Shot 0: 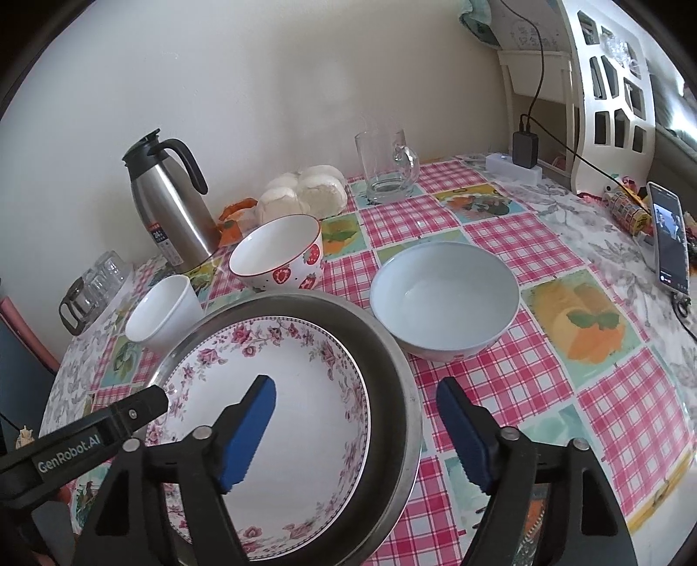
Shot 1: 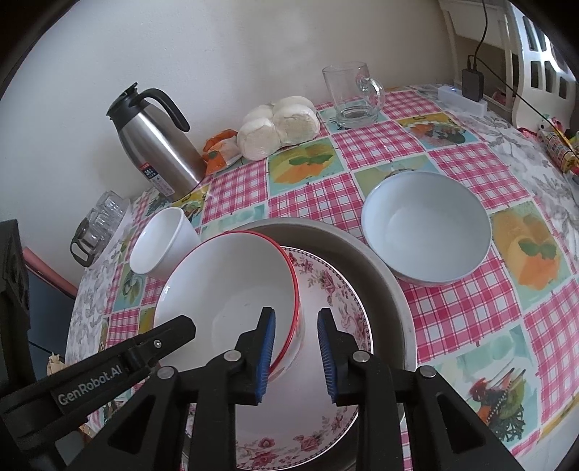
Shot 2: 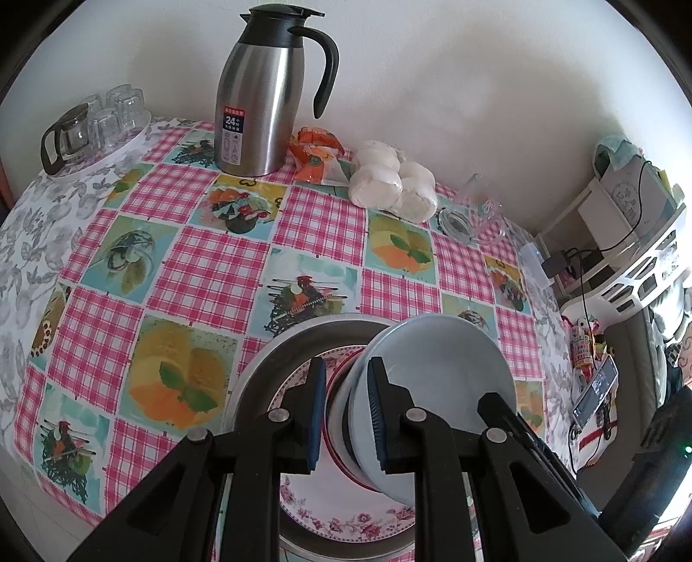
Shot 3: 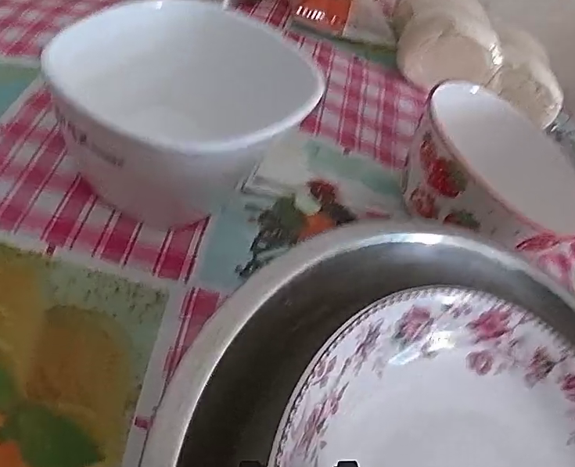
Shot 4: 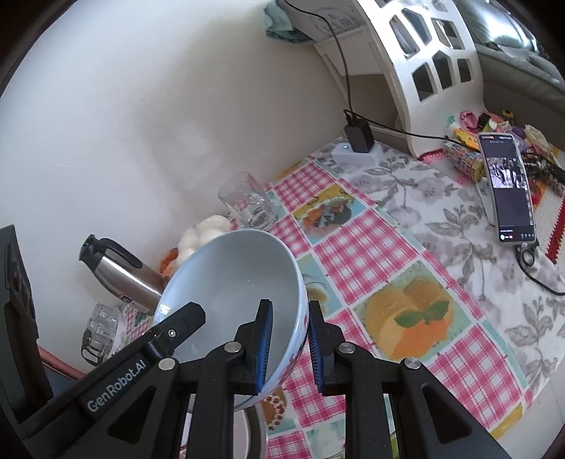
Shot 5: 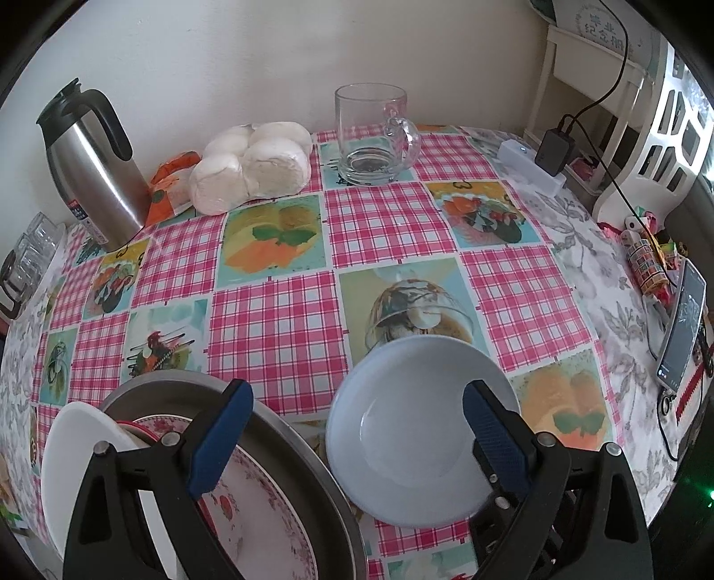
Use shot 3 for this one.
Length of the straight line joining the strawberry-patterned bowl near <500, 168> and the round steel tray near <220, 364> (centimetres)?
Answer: Just about 23.8cm.
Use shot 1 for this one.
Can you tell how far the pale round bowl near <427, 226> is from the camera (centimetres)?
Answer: 17.6cm, roughly.
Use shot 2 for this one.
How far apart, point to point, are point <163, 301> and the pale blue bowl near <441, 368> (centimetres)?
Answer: roughly 27.7cm
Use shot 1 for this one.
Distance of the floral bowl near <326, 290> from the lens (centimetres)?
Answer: Somewhere near 16.6cm.
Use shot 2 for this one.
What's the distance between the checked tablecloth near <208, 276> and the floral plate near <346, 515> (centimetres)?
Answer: About 28.2cm.
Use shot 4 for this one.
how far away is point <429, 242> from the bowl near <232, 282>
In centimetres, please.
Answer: approx 26.3cm
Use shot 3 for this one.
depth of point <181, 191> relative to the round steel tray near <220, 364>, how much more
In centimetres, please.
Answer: It's 6.8cm deeper.
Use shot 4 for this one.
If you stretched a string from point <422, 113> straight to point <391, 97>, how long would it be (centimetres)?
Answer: Estimated: 31.8cm.
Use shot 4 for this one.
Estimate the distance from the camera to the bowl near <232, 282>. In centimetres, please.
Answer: About 15.5cm.
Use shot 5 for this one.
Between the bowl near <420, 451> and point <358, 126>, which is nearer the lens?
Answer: the bowl near <420, 451>
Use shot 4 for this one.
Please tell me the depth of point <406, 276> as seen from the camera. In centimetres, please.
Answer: I'd estimate 25.0cm.
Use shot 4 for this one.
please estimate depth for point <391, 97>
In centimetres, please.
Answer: Maybe 51.0cm.
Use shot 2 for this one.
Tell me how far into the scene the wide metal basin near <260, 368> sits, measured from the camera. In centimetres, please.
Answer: Approximately 19.4cm.
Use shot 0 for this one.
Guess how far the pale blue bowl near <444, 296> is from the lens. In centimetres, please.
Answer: It's about 21.7cm away.
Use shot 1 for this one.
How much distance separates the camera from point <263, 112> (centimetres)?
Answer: 34.7cm.
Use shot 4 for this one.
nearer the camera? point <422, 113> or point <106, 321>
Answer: Point <422, 113> is closest.
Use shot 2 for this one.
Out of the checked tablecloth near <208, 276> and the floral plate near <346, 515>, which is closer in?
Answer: The floral plate is nearer.
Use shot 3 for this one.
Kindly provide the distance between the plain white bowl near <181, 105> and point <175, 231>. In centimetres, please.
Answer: Around 8.3cm, point to point.
